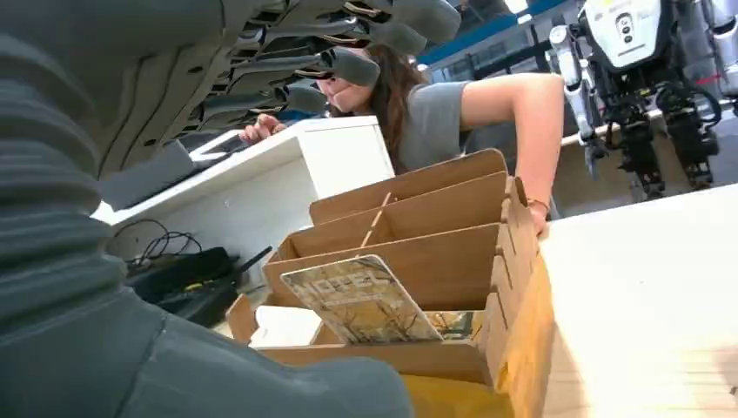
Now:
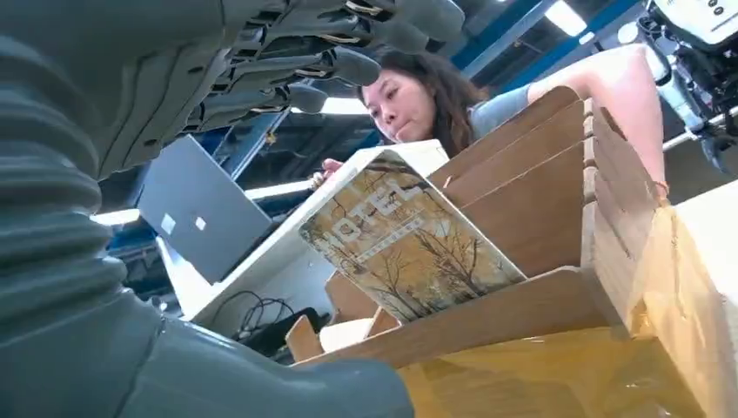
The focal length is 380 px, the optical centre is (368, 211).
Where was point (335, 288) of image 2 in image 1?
[272, 271]
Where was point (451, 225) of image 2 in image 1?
[402, 304]
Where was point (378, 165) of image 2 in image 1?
[363, 262]
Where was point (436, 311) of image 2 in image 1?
[374, 342]
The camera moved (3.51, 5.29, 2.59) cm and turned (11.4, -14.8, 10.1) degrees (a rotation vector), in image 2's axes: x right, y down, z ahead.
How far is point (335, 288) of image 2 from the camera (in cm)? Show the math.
In image 1: (272, 271)
Lens distortion: small
With the camera's turn undone = (272, 271) rotated by (-11.4, 14.8, -10.1) degrees = (389, 357)
Shift in y = 357 - 288 = 69 px
Pixels from centre = 357 - 211 = 146 px
Depth = (focal length * move down - pixels from centre * move ahead) / shift = (380 * 5.29 - 146 * 2.59) / 69 = (2010.2 - 378.14) / 69 = 1632.06 / 69 = 23.7 cm
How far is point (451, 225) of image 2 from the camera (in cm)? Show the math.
In image 1: (402, 304)
Lens distortion: small
With the camera's turn undone = (402, 304) rotated by (-11.4, 14.8, -10.1) degrees = (538, 381)
Shift in y = 381 - 225 = 156 px
Pixels from centre = 381 - 211 = 170 px
Depth = (focal length * move down - pixels from centre * move ahead) / shift = (380 * 5.29 - 170 * 2.59) / 156 = (2010.2 - 440.3) / 156 = 1569.9 / 156 = 10.1 cm
